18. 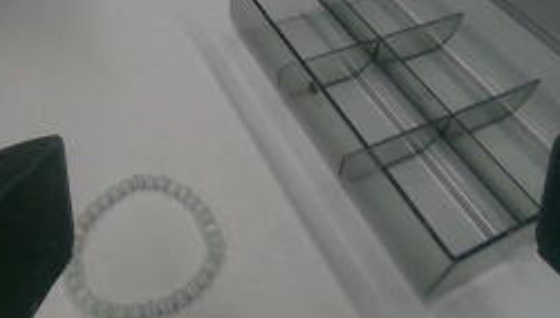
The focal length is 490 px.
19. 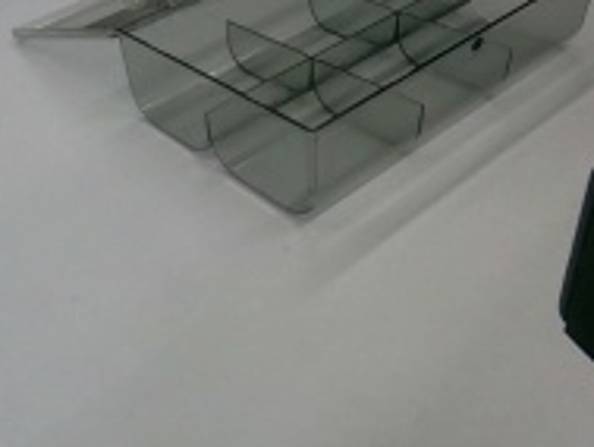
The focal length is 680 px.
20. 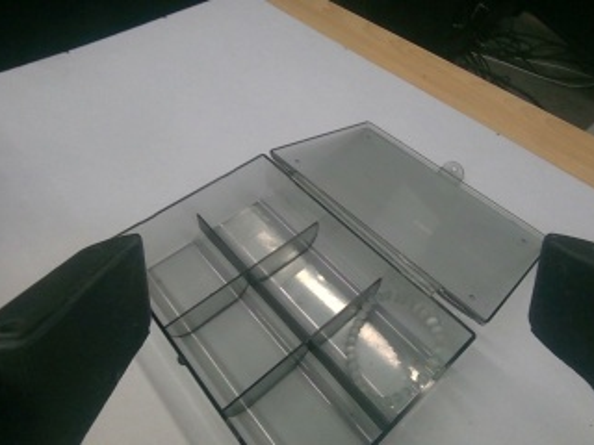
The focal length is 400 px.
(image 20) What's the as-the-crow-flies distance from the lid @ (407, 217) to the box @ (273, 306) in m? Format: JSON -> {"estimate_m": 0.129}
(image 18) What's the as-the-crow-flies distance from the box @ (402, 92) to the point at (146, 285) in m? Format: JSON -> {"estimate_m": 0.159}
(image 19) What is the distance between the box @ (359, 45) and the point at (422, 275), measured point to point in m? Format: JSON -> {"estimate_m": 0.145}
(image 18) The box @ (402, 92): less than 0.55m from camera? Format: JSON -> {"estimate": true}
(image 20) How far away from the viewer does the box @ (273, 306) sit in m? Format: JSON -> {"estimate_m": 0.260}
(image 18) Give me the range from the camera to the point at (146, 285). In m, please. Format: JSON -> {"estimate_m": 0.195}
